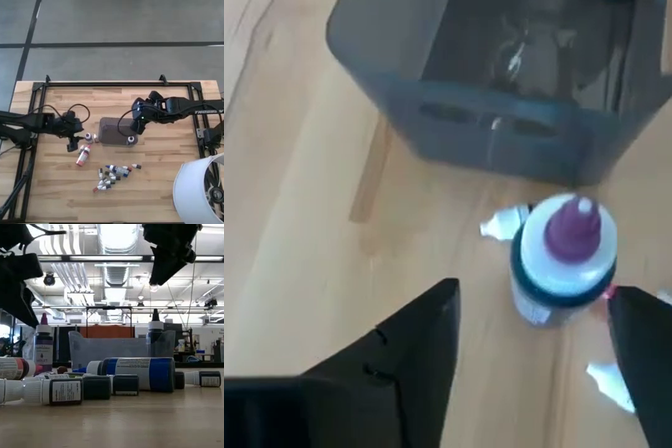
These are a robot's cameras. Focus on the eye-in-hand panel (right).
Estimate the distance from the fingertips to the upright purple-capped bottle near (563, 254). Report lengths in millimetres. 19 millimetres
